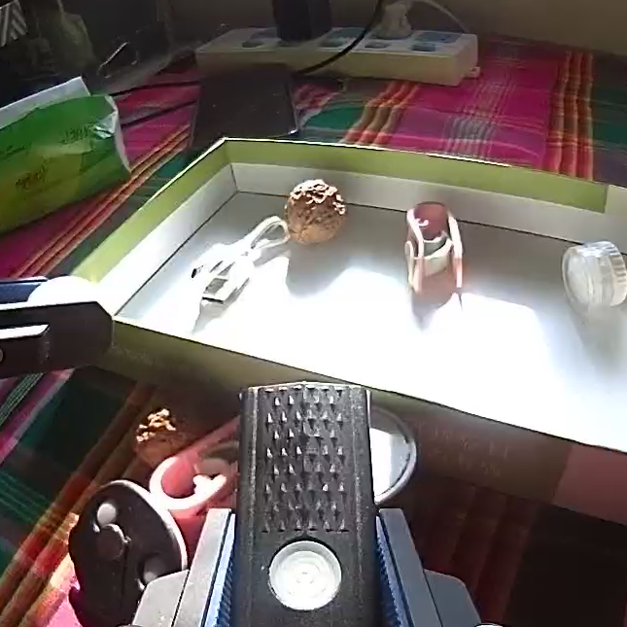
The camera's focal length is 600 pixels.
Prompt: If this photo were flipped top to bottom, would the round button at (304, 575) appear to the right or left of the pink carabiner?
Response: Right

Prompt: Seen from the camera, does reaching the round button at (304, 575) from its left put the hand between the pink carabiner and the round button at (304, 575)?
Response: Yes

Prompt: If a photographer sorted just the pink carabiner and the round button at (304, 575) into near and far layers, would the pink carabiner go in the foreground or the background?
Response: The background

